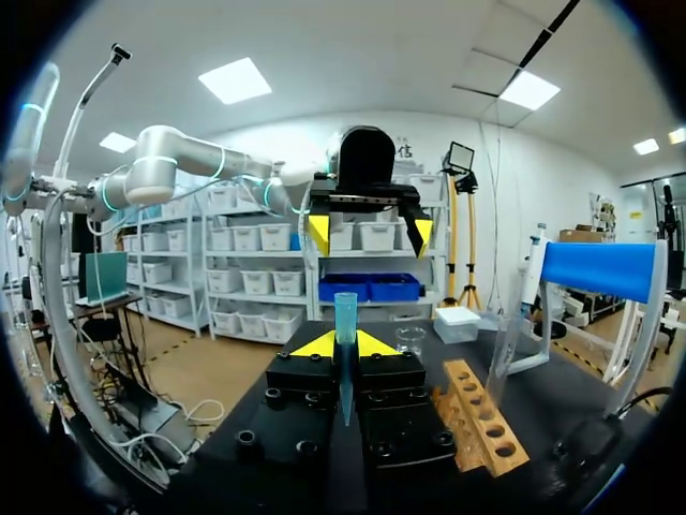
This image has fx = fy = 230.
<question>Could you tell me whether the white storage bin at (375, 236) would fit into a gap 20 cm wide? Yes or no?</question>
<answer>no</answer>
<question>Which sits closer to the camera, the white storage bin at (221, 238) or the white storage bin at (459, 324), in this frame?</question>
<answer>the white storage bin at (459, 324)</answer>
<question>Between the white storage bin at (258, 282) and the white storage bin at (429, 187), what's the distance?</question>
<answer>176.5 cm</answer>
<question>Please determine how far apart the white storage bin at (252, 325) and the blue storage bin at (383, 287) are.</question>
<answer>128.3 cm</answer>
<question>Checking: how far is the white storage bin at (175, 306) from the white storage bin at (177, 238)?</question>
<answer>85.8 cm</answer>
